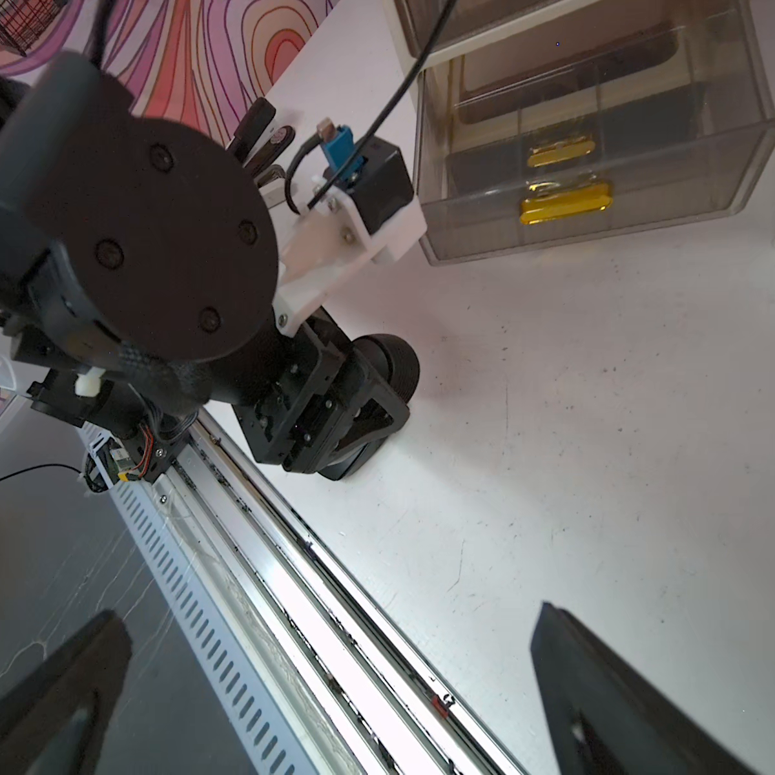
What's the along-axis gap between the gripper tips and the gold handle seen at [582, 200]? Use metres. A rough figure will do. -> 0.23 metres more.
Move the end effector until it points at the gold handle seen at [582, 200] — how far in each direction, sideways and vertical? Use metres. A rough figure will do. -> Correction is 0.15 metres right and 0.06 metres up.
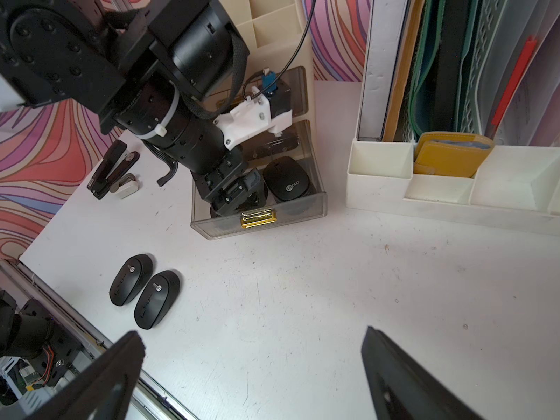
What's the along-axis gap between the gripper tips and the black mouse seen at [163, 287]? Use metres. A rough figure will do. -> 0.25 metres more.
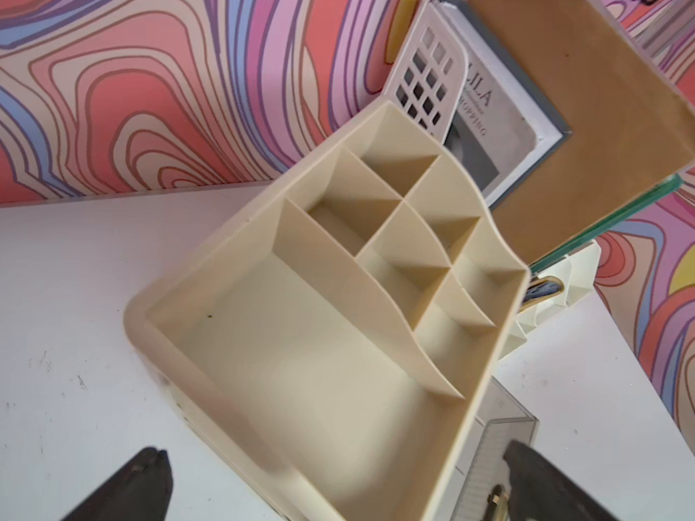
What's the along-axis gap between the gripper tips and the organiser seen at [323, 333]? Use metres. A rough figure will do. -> 0.11 metres more.
